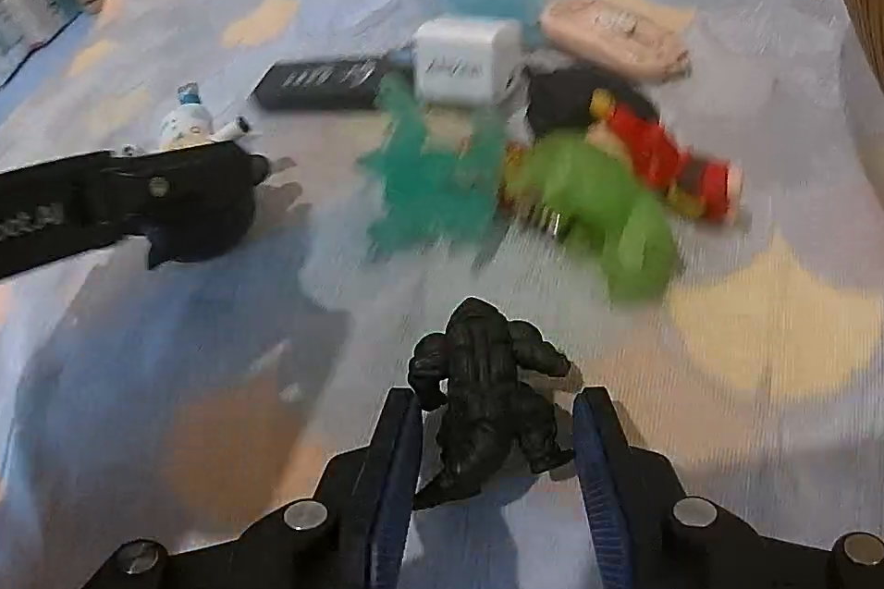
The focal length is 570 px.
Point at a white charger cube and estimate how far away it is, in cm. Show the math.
Position in the image: (467, 63)
Edges: (410, 60), (525, 66)
Size in the image = √((525 - 410)² + (66 - 60)²) = 115 px
Physical size ≈ 3.8 cm
Depth = focal length · physical size / size in the image = 570 · 3.8 / 115 = 18.8 cm
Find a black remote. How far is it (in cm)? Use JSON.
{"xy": [324, 83], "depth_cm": 20.9}
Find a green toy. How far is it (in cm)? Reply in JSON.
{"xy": [606, 215], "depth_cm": 13.1}
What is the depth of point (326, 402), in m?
0.14
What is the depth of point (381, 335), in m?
0.15
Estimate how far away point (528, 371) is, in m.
0.13
